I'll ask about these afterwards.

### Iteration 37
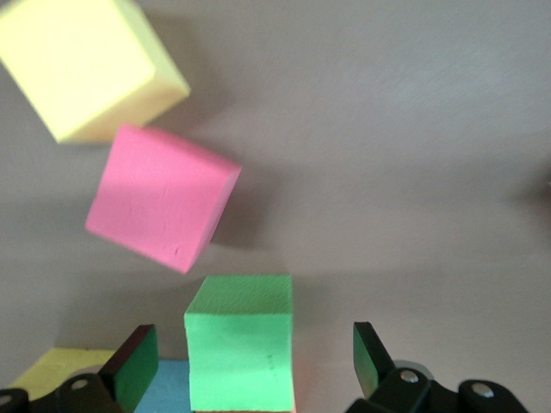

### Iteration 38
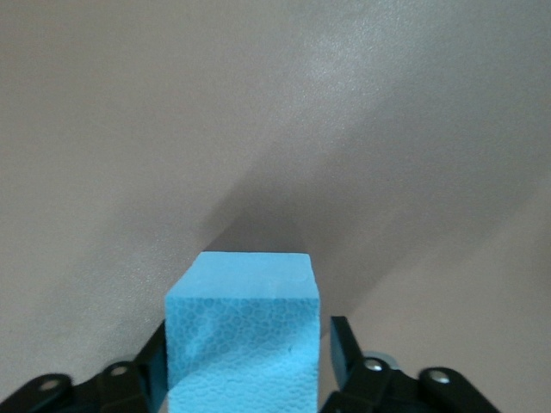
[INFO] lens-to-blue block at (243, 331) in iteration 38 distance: 12.3 cm.
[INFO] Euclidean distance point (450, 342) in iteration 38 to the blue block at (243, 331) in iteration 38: 13.4 cm.
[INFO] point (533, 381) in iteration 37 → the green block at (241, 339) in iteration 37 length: 23.1 cm.
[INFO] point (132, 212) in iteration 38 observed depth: 18.2 cm.
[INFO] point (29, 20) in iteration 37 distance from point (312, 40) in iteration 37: 14.8 cm.
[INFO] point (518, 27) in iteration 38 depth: 16.6 cm.
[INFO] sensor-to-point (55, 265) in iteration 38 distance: 18.7 cm.
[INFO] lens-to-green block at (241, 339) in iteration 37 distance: 17.9 cm.
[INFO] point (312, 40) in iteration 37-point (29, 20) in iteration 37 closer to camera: Point (29, 20) in iteration 37.
